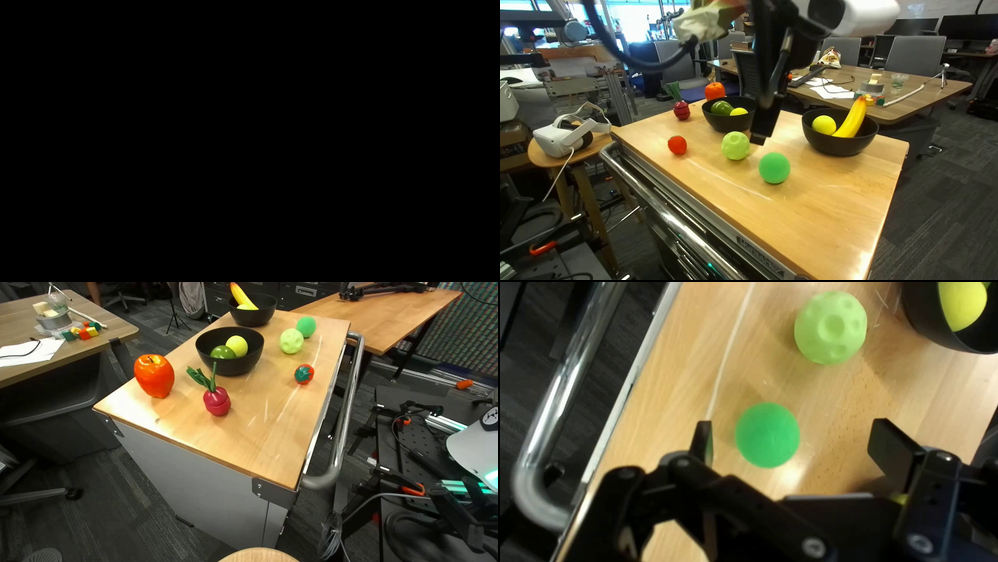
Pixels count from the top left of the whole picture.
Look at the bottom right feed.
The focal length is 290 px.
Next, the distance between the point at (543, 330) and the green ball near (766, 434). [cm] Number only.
100.3
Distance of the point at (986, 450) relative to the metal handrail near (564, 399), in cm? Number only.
51.3
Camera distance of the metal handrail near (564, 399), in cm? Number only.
24.8
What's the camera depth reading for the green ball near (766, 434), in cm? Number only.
23.3
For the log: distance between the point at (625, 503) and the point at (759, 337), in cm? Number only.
22.4
